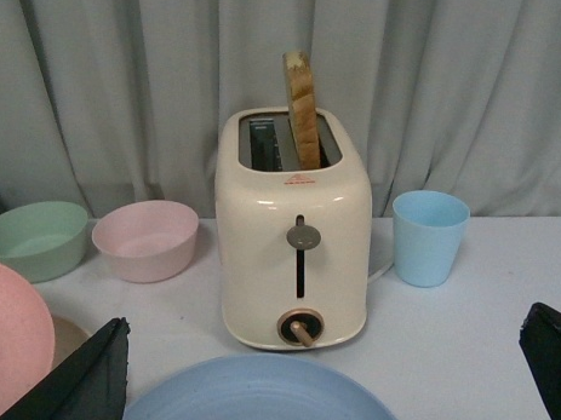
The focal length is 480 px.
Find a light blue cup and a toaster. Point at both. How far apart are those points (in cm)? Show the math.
Light blue cup: pixel (427, 230), depth ≈ 46.3 cm
Toaster: pixel (295, 225), depth ≈ 35.5 cm
Offset in the image plane ≈ 13.3 cm
Depth offset = 46.3 - 35.5 = 10.8 cm
Total distance = sqrt(offset in the image plane^2 + depth offset^2) = sqrt(13.3^2 + 10.8^2) = 17.1 cm
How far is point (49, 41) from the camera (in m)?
0.51
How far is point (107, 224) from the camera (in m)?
0.55
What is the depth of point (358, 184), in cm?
37.3
